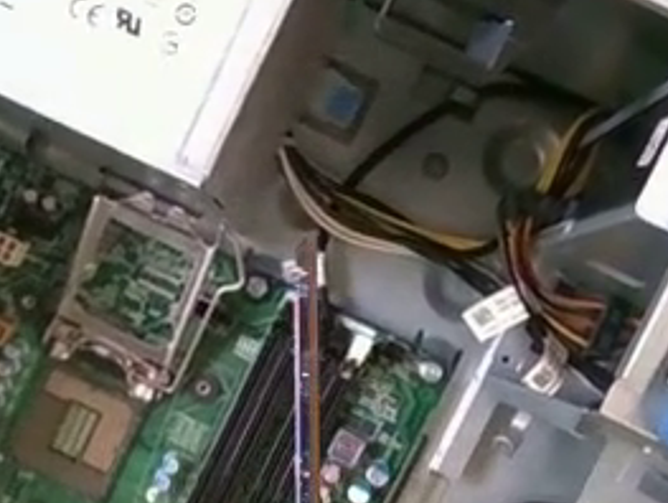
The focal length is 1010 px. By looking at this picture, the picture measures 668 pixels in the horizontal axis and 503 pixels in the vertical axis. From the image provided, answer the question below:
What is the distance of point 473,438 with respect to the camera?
0.38 meters

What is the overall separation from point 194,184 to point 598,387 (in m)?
0.19

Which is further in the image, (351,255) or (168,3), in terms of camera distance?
(351,255)

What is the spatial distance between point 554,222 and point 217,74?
13.1cm

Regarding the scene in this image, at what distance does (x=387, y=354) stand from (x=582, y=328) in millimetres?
70

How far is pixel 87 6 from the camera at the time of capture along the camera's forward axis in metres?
0.24

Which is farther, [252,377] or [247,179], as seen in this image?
[252,377]

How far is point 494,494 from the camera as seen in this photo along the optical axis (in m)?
0.39

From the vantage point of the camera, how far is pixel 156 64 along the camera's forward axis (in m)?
0.24

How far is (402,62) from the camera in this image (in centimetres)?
39.3

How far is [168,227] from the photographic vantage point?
354 mm

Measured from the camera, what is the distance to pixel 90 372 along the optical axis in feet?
1.22

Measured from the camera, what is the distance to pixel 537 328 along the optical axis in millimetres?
356

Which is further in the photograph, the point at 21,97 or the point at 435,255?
the point at 435,255

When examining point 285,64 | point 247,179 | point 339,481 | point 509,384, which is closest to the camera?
point 285,64

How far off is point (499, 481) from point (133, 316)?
0.507 ft

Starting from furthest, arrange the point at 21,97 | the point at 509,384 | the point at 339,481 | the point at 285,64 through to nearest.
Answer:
1. the point at 339,481
2. the point at 509,384
3. the point at 285,64
4. the point at 21,97

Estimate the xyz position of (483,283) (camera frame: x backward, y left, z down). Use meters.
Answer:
(-0.377, -0.054, 0.012)

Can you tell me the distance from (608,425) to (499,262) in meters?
0.14

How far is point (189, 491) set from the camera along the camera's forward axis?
0.37 m

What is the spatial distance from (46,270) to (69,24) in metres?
0.16

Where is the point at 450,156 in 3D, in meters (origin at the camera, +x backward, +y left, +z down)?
(-0.390, -0.043, -0.035)

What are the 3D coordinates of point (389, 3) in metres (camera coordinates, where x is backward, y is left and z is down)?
(-0.242, -0.012, -0.057)
